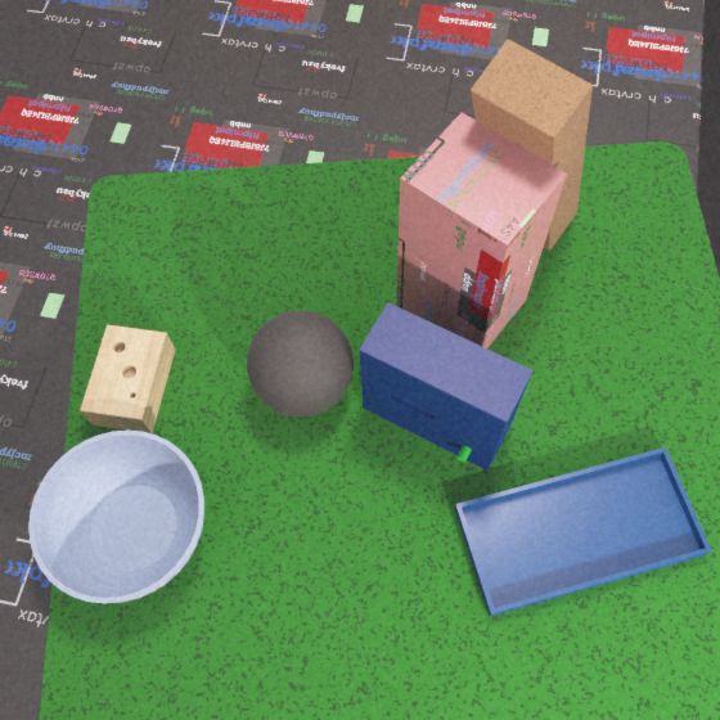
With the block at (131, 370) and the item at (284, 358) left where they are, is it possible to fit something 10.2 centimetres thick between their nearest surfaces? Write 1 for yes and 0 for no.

0

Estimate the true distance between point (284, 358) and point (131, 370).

11.4 centimetres

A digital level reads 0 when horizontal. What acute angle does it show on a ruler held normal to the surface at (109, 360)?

90 deg

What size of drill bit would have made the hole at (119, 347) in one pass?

0.8 centimetres

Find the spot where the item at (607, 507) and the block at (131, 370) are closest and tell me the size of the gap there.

19.9 centimetres

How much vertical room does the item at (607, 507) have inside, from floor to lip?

0.8 centimetres

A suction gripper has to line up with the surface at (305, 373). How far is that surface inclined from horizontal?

36 deg

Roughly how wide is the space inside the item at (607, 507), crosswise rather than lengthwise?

6.1 centimetres

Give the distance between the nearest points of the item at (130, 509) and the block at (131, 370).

1.5 centimetres

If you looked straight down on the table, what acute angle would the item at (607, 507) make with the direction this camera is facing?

78 deg

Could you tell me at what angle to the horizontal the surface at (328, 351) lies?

37 deg

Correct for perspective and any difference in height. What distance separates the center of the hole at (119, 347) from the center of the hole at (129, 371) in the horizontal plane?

1.9 centimetres

